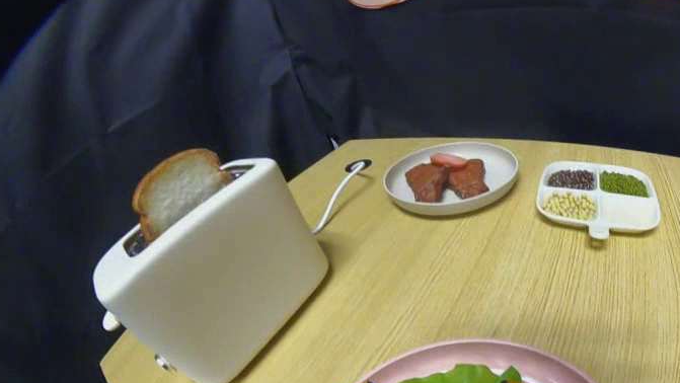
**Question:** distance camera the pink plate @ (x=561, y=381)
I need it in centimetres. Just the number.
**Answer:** 14.5

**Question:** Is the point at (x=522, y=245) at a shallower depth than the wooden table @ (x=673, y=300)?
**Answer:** No.

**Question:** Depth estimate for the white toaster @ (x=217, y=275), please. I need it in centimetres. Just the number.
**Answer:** 27.1

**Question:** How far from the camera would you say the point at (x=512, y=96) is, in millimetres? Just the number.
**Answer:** 624

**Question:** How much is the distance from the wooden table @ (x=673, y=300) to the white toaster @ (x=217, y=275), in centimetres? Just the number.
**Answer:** 41.0

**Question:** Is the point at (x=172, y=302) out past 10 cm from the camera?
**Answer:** Yes.

